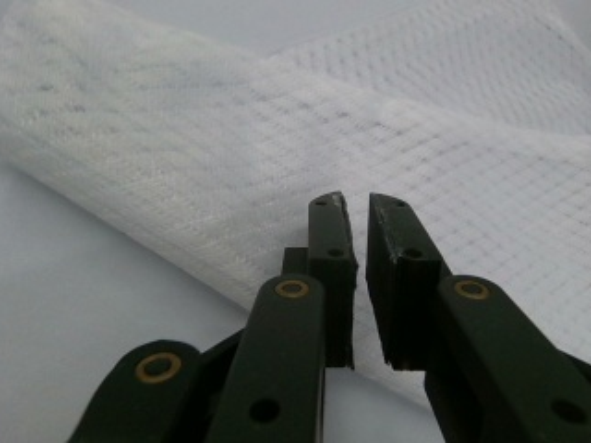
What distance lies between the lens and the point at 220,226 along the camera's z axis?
0.103 m

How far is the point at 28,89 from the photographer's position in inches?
3.81

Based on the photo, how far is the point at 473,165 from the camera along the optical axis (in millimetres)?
149

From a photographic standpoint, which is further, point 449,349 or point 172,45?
point 172,45

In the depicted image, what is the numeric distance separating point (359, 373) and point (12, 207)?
99 millimetres

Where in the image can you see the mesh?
(294, 119)

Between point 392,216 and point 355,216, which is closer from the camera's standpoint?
point 392,216

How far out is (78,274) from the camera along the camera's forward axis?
10.4cm

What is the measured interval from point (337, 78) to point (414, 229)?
0.264 ft

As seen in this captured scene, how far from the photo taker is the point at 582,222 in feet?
0.522

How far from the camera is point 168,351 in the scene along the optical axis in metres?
0.062

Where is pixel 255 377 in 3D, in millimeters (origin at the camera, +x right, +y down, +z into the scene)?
(-5, 21, 53)

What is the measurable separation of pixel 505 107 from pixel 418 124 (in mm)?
54

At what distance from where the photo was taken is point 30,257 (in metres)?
0.102

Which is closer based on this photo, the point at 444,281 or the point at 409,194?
the point at 444,281

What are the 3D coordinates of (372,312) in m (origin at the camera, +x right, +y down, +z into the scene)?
(0.021, 0.024, 0.107)

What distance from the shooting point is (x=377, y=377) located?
103mm

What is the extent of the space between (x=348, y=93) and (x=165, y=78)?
6.1 cm
